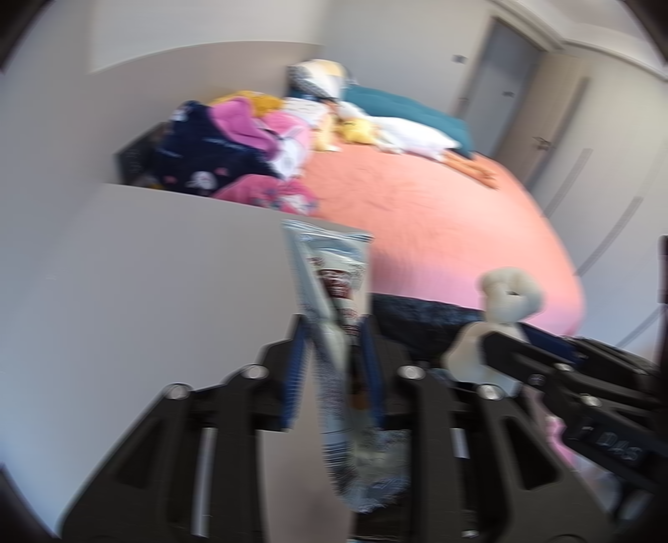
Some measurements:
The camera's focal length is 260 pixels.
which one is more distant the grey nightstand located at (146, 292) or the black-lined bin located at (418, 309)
black-lined bin
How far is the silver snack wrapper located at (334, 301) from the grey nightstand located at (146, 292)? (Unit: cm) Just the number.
23.4
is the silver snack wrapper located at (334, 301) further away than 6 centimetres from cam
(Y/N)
Y
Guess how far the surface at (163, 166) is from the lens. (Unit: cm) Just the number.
41.6
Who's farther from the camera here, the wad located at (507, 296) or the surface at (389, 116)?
surface at (389, 116)
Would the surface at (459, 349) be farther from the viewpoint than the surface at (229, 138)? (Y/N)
N
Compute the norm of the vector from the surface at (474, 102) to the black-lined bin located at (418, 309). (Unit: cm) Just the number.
410.4
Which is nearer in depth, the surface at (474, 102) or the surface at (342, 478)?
surface at (342, 478)
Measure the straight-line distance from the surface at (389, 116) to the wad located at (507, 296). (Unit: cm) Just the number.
169.1
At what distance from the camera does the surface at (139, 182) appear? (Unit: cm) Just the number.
41.7
